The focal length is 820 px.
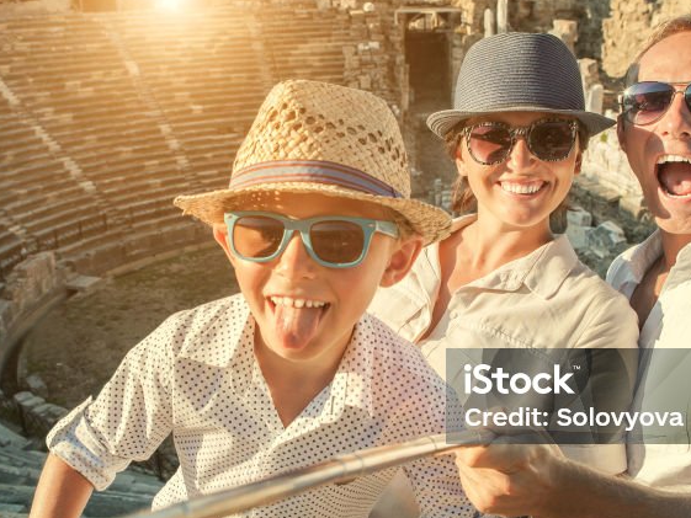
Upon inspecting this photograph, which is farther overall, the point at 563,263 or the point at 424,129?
the point at 424,129

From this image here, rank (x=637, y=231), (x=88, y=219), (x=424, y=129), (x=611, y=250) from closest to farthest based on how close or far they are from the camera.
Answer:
1. (x=611, y=250)
2. (x=637, y=231)
3. (x=88, y=219)
4. (x=424, y=129)

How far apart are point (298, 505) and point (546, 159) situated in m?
1.56

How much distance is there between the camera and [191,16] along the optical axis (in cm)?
1998

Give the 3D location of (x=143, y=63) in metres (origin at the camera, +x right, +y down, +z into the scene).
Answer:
(-4.51, -4.37, 18.07)

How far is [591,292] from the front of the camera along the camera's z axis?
269cm

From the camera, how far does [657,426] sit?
7.86ft

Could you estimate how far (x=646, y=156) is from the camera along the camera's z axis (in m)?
2.84

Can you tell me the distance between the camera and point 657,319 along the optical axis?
2.66m

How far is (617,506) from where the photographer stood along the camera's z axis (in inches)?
70.1

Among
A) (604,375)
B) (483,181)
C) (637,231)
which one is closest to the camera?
(604,375)

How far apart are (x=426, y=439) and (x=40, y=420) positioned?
7853 mm

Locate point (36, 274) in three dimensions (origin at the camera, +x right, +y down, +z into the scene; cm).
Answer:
(-462, 24, 1207)

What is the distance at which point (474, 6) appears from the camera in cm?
2248

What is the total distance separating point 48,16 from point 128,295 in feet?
30.7

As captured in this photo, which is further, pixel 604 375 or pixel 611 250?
pixel 611 250

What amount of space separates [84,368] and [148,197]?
5.24 m

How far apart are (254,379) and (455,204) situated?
194cm

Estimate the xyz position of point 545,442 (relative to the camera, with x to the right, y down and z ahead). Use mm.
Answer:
(481, 443, 1985)

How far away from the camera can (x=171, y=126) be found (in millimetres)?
16663

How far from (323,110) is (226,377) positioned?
723 mm

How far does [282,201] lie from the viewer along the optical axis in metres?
1.94

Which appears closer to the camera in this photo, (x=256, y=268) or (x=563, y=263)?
(x=256, y=268)
